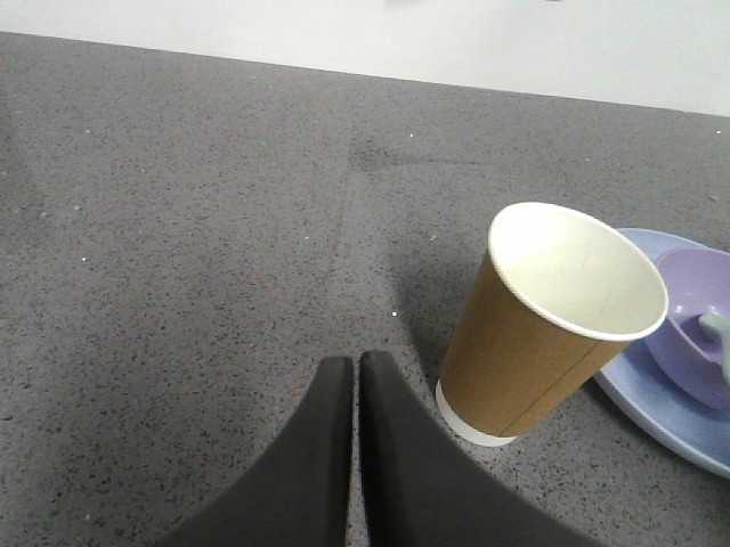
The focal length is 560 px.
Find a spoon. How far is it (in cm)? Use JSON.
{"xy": [713, 324], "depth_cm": 42.1}
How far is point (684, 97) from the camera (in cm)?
73.6
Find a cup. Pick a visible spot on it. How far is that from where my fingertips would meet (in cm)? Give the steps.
Where the fingertips would meet: pixel (355, 390), depth ≈ 12.0 cm
Cup: pixel (566, 291), depth ≈ 32.3 cm
Forward = object depth − fingertip depth = 32.3 − 12.0 = 20.3 cm
Right of the fingertips ≈ 12.0 cm
Down from the fingertips ≈ -0.7 cm
Straight-line distance = √(forward² + right² + down²) = √(20.3² + 12.0² + (-0.7)²) = 23.6 cm
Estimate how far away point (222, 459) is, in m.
0.296
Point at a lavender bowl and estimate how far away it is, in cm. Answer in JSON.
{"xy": [696, 272], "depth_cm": 43.0}
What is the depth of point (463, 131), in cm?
59.8
